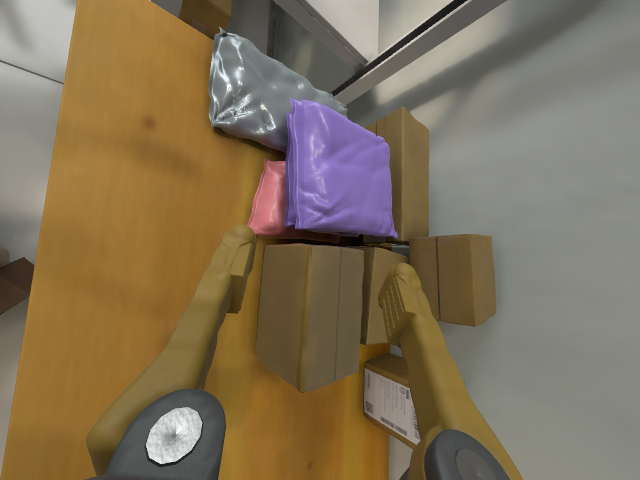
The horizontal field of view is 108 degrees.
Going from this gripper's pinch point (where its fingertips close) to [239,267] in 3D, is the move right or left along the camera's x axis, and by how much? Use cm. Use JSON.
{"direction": "left", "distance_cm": 3.4}

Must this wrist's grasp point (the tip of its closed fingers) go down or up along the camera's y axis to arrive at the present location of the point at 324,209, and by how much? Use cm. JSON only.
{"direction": "up", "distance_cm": 4.8}

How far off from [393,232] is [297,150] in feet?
0.611

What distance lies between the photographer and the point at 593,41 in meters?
0.324

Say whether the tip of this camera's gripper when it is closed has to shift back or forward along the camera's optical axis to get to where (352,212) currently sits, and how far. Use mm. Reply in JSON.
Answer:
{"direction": "forward", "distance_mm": 139}

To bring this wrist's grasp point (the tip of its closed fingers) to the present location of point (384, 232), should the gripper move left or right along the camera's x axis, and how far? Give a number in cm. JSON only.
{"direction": "right", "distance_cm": 9.0}

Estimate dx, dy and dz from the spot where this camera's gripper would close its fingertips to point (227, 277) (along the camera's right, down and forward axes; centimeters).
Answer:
(-3.7, -0.1, -4.3)

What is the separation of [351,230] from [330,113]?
0.134 meters

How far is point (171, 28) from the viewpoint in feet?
0.842

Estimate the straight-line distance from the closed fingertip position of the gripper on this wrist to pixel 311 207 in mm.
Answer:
124

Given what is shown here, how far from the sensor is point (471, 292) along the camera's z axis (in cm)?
29.7

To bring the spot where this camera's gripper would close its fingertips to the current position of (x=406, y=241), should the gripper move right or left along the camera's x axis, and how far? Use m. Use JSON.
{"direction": "right", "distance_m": 0.136}

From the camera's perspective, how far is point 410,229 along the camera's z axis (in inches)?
14.81

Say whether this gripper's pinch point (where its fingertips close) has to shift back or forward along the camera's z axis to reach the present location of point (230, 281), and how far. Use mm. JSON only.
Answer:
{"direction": "back", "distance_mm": 43}

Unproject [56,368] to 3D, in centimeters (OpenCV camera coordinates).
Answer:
(-21.6, 10.5, 19.0)

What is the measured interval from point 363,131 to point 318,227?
142 mm

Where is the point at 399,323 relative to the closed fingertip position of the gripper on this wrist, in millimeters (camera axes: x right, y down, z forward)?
(35, 22, -31)

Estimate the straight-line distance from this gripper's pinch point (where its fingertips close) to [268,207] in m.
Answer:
0.186

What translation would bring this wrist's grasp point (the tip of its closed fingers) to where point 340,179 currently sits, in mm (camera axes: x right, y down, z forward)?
(22, -84, 126)

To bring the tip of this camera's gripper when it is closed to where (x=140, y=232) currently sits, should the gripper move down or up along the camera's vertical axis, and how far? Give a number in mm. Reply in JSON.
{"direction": "up", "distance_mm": 23}
